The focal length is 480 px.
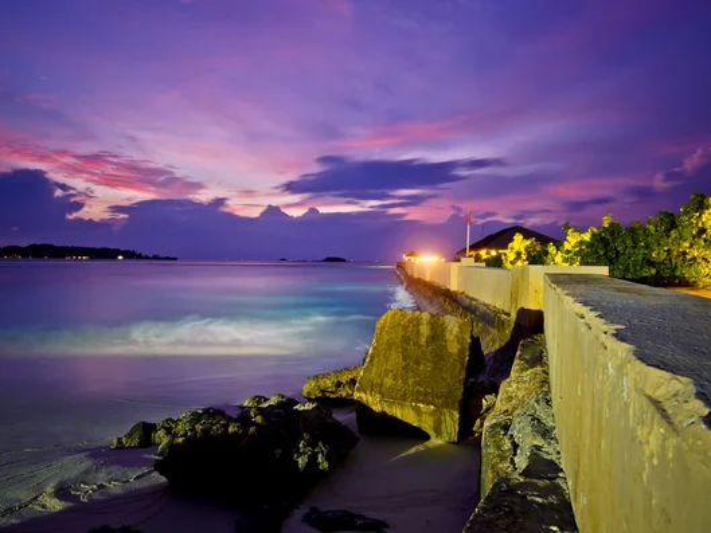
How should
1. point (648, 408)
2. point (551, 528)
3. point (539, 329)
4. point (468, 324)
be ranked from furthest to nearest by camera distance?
point (539, 329) → point (468, 324) → point (551, 528) → point (648, 408)

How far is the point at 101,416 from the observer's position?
28.5 ft

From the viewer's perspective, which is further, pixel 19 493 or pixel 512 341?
pixel 512 341

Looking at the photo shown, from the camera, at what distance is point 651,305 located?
2.76 m

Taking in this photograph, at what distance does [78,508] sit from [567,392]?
5.00 m

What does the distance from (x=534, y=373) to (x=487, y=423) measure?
34.8 inches

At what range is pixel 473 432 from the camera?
20.0ft

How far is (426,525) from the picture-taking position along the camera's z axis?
428 cm

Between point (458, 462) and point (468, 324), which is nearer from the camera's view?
point (458, 462)

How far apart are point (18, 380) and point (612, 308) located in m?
13.3

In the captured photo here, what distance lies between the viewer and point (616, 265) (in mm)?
12687

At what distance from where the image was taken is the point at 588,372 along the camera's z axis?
178 cm

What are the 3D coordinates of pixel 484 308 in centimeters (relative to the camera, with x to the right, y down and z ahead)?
(320, 104, 1171)

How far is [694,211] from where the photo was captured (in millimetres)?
12236

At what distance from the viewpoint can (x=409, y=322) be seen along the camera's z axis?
6.67 metres

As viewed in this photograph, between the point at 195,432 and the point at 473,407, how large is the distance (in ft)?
11.6

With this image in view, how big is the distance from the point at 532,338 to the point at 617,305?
4.53 metres

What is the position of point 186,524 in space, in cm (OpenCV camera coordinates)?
(-156, 239, 447)

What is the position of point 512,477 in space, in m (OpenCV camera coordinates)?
(0.84, 1.13, 2.52)

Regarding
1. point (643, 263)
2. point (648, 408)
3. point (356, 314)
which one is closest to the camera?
point (648, 408)

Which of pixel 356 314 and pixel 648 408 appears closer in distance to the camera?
pixel 648 408

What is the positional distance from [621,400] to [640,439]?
0.21 meters

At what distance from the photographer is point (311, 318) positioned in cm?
2379
